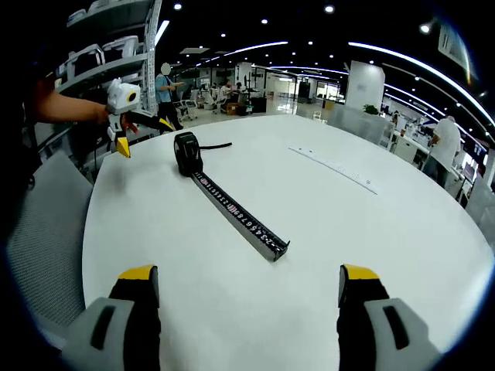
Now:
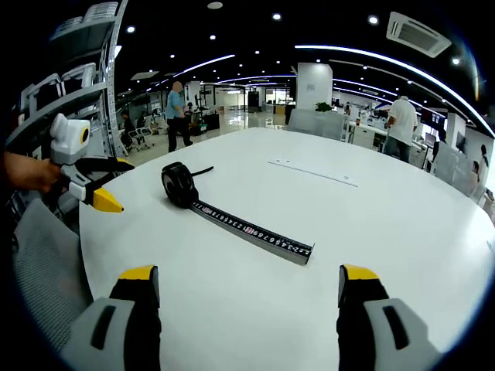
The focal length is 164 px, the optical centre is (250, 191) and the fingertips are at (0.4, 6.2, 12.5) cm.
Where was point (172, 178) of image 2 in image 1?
[180, 145]
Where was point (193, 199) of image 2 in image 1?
[196, 169]
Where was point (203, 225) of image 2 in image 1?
[195, 194]
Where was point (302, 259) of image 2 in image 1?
[271, 254]
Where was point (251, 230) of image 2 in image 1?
[234, 209]
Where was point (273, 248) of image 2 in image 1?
[246, 233]
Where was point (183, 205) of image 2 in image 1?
[185, 173]
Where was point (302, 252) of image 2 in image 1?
[274, 246]
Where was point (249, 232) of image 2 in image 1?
[231, 210]
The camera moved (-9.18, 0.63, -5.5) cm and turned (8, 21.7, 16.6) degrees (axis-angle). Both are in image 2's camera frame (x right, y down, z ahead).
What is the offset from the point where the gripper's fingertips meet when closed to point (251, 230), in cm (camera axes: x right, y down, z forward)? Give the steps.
Match in image 1: (234, 209)
Lens distortion: small
Without the rotation = (234, 209) rotated by (-8, -21.7, -16.6) degrees = (176, 250)
Parallax in x = 176 - 251 = -75 px
Pixels from centre = 176 - 250 = -74 px
Depth = (focal length * move right - pixels from centre * move ahead) / parallax = (164 * (-9.18) - (-74) * (-5.5)) / (-75) = (-1505.52 - 407) / (-75) = -1912.52 / (-75) = 25.5 cm
Right of the camera ~ 0.2 cm
Down from the camera ~ 6.3 cm
From the fingertips = (right, down, depth) - fingertips = (0.2, 6.3, 25.5) - (0.4, 6.2, 12.5) = (-0.2, 0.1, 13.0) cm
Between the fingers? no
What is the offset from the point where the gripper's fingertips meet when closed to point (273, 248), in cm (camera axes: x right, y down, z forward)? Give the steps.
Match in image 1: (246, 233)
Lens distortion: small
Without the rotation = (246, 233) rotated by (-8, -21.7, -16.6) degrees = (197, 271)
Parallax in x = 197 - 273 = -76 px
Pixels from centre = 197 - 250 = -53 px
Depth = (focal length * move right - pixels from centre * move ahead) / parallax = (164 * (-9.18) - (-53) * (-5.5)) / (-76) = (-1505.52 - 291.5) / (-76) = -1797.02 / (-76) = 23.6 cm
Right of the camera ~ 3.5 cm
Down from the camera ~ 8.7 cm
From the fingertips = (right, down, depth) - fingertips = (3.5, 8.7, 23.6) - (0.4, 6.2, 12.5) = (3.1, 2.5, 11.1) cm
Between the fingers? no
